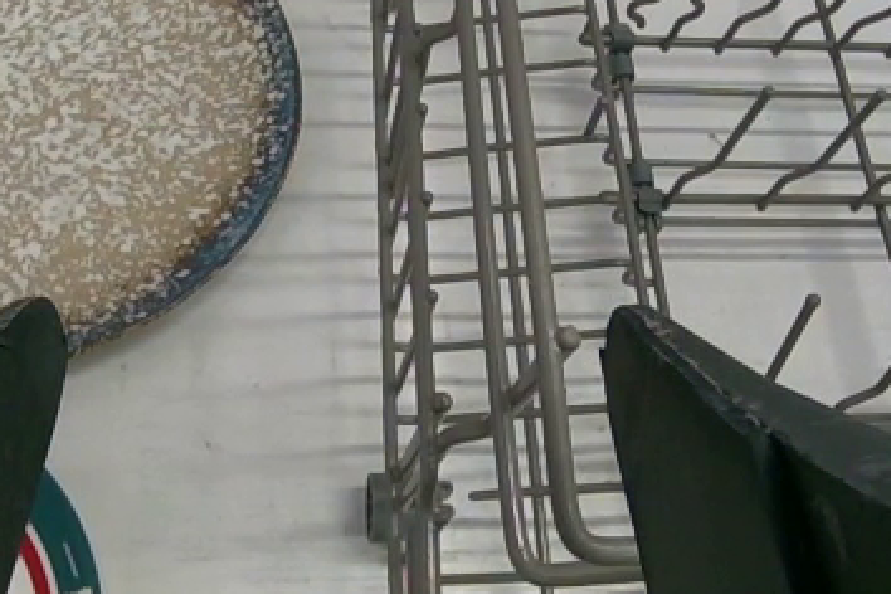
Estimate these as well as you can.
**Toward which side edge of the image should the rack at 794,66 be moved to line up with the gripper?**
left

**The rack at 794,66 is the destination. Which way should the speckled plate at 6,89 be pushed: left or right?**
right

